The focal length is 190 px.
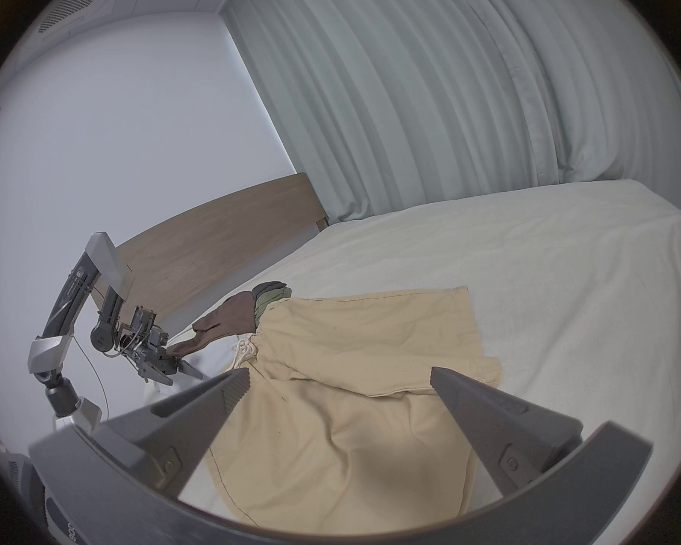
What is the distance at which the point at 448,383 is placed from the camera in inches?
2.88

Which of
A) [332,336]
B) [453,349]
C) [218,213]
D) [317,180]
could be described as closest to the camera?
[453,349]

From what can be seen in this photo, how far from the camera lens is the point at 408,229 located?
74.9 centimetres

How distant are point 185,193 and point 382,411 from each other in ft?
4.174

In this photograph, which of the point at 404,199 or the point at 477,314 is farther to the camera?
the point at 404,199

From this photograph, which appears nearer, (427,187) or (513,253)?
(513,253)

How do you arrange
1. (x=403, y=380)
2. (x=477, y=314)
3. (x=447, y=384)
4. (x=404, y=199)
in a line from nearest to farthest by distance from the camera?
1. (x=447, y=384)
2. (x=403, y=380)
3. (x=477, y=314)
4. (x=404, y=199)

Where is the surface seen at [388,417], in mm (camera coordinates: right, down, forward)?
(53, 159, 181)

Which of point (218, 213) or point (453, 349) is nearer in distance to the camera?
point (453, 349)

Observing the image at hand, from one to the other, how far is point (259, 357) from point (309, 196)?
1.291 meters

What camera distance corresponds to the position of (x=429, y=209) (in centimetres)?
91.0

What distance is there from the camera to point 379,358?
7.99 inches

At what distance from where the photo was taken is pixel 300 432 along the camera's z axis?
0.192 m

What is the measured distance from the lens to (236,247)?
100.6 centimetres

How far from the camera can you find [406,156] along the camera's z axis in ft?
3.197

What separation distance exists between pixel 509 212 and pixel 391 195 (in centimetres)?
75.4

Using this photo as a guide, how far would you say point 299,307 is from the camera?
0.444 m

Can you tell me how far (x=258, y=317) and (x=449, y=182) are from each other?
1.099 metres

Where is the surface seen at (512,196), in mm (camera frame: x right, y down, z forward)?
(758, -336, 654)

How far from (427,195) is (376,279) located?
842mm

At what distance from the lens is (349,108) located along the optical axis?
968 mm

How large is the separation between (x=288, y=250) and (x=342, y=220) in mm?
460

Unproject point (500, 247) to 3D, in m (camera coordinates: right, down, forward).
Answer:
(0.377, -0.060, 0.379)
